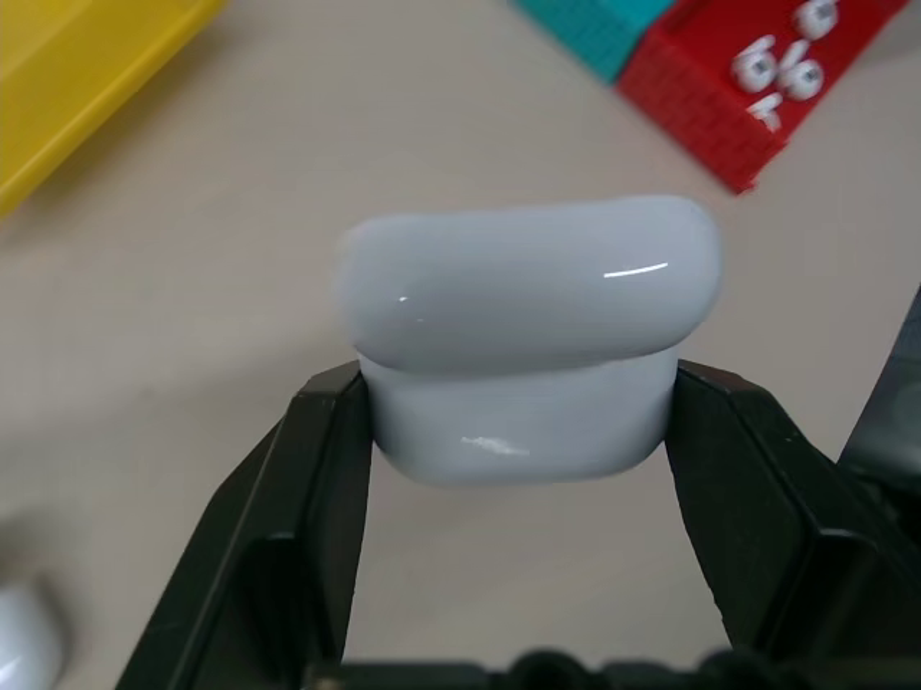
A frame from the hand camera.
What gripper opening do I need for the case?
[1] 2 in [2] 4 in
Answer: 1
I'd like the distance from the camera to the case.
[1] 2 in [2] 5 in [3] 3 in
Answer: 3
